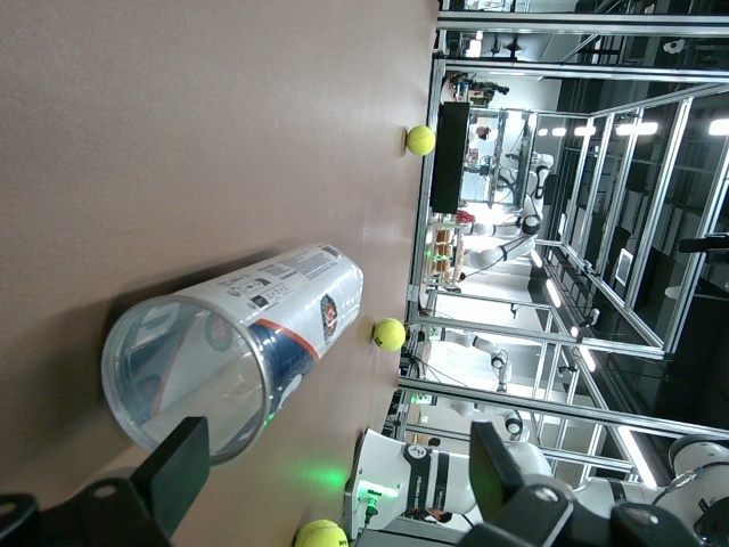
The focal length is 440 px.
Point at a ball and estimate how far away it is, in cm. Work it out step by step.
Location: (422, 137)
Edge pixels: (410, 130), (431, 151)
Apparent size = sqrt((431 - 410)^2 + (151 - 130)^2) = 30 px
True size ≈ 6.7 cm
Distance = focal length * true size / apparent size = 440 * 6.7 / 30 = 98.3 cm
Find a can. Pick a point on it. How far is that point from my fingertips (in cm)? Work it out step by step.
Where the fingertips would meet: pixel (340, 445), depth ≈ 16.4 cm
Can: pixel (219, 350), depth ≈ 25.5 cm
Forward = object depth - fingertip depth = 25.5 - 16.4 = 9.1 cm
Right of the fingertips ≈ -7.6 cm
Down from the fingertips ≈ -2.1 cm
Straight-line distance = sqrt(forward^2 + right^2 + down^2) = sqrt(9.1^2 + (-7.6)^2 + (-2.1)^2) = 12.0 cm
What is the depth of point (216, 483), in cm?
30.3
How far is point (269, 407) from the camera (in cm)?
18.7
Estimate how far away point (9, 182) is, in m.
0.138
